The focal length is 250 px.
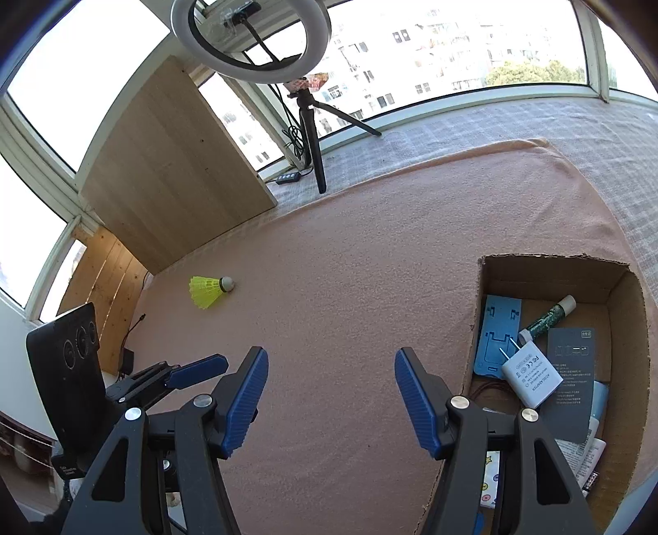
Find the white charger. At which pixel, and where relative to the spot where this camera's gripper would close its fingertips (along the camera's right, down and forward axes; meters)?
(530, 377), offset (0.148, 0.031, 0.007)

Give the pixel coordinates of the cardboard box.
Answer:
(629,321)

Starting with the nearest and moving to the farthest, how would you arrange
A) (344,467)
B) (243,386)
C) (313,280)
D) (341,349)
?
1. (243,386)
2. (344,467)
3. (341,349)
4. (313,280)

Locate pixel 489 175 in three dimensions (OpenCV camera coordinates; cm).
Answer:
(22.9, -15.8, 28.7)

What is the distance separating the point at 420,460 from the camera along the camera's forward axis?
179mm

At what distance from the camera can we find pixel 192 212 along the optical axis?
1.721ft

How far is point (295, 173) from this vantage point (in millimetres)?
520

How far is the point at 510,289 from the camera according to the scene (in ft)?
0.636

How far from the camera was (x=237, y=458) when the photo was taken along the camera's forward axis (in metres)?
0.259

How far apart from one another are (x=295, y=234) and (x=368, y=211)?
13.2 cm

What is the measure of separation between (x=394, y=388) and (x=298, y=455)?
0.427 ft

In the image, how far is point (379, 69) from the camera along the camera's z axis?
1.270 feet

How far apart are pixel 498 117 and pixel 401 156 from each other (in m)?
0.242

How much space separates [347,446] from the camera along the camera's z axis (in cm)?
21.7

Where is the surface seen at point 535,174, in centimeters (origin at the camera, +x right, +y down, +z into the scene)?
(29.4, -15.9, 24.7)

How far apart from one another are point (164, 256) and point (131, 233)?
13.9 cm

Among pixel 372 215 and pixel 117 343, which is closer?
pixel 372 215

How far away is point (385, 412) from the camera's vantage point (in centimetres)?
21.9

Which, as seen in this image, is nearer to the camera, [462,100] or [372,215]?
[372,215]
